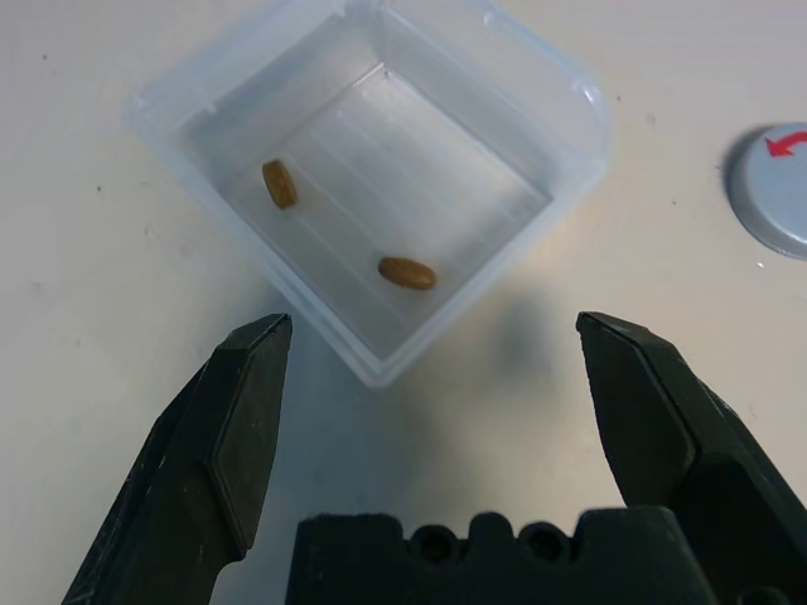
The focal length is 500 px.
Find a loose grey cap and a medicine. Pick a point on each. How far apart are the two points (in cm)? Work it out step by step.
Loose grey cap: pixel (774, 189), depth ≈ 17.2 cm
Medicine: pixel (406, 272), depth ≈ 17.1 cm
Offset across the image ≈ 13.2 cm
Depth offset = 17.2 - 17.1 = 0.1 cm
Straight-line distance = √(offset across the image² + depth offset²) = √(13.2² + 0.1²) = 13.2 cm
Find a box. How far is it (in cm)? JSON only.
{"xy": [377, 189], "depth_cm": 19.3}
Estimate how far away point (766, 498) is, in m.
0.068
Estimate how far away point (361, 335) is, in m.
0.172
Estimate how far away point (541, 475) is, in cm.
15.6
